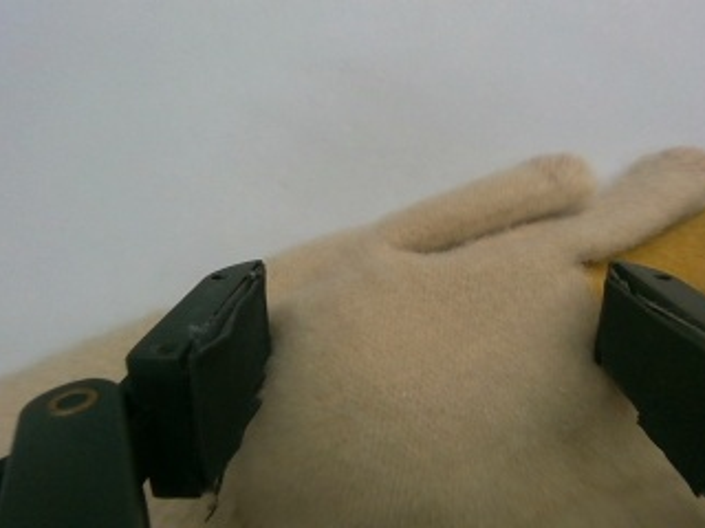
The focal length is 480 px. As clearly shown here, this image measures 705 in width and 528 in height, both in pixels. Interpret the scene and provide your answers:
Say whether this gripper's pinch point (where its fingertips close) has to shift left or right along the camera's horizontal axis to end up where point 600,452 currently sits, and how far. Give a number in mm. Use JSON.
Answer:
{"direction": "right", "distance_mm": 26}

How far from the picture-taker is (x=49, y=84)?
18.3cm

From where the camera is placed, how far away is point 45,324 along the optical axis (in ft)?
0.460

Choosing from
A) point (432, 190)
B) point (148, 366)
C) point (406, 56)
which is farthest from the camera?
point (406, 56)

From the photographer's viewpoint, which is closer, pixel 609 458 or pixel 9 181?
pixel 609 458

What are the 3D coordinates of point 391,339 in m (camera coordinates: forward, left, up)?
(0.085, -0.007, -0.014)

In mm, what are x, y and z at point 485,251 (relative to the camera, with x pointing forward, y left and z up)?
(92, -26, 2)

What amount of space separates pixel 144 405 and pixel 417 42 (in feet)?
0.529

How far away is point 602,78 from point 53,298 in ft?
0.629

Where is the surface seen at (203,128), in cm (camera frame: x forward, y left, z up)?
(16.8, 5.0, 4.6)

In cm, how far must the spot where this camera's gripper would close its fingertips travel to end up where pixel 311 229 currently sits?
5.0

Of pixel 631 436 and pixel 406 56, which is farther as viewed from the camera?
pixel 406 56

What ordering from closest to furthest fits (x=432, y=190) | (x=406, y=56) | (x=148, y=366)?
(x=148, y=366) < (x=432, y=190) < (x=406, y=56)

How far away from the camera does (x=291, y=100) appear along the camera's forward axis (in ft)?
0.559

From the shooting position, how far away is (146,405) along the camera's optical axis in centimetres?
6.6

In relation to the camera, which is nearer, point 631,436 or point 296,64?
point 631,436

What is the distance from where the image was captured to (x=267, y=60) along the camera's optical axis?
180 millimetres

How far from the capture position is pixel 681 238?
0.314 feet

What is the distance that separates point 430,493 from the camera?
3.05 inches

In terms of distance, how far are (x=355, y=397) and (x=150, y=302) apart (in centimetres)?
8.3

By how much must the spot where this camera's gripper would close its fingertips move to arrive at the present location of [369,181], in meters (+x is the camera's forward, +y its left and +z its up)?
(0.041, 0.013, 0.033)

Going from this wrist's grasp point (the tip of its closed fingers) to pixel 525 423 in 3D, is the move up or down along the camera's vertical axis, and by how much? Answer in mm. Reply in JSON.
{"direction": "down", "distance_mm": 21}

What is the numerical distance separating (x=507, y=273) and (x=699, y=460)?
0.041m

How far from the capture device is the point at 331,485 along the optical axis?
80mm

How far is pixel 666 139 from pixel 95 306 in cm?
18.5

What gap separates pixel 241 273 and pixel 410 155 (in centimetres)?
8.5

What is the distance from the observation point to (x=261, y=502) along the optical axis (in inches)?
3.28
